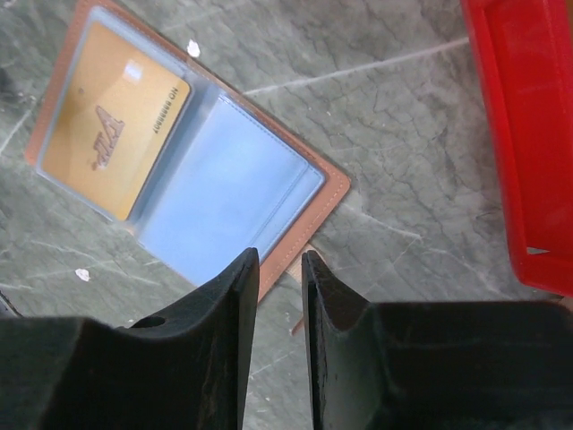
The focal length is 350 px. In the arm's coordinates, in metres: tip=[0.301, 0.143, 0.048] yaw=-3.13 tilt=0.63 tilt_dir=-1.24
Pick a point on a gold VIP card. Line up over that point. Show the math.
Gold VIP card: pixel (124, 100)
Where the gripper would land: (302, 226)
Error right in the picture ≈ -0.087 m
Error up in the picture ≈ 0.062 m
Picture right, in the arm's axes = (cos(yaw), sin(yaw)) = (cos(-3.13), sin(-3.13)) = (-1.000, -0.012)
Picture up, in the arm's axes = (-sin(yaw), cos(yaw)) = (0.012, -1.000)
Move = error right * picture right + error up * picture up = -0.087 * (-1.000, -0.012) + 0.062 * (0.012, -1.000) = (0.088, -0.061) m
Target = tip + move = (0.301, 0.143) + (0.088, -0.061) = (0.389, 0.082) m
Length of the move = sqrt(0.088^2 + (-0.061)^2) = 0.107 m
Lined up to begin with (within 0.02 m)? 0.107 >= 0.02, so no
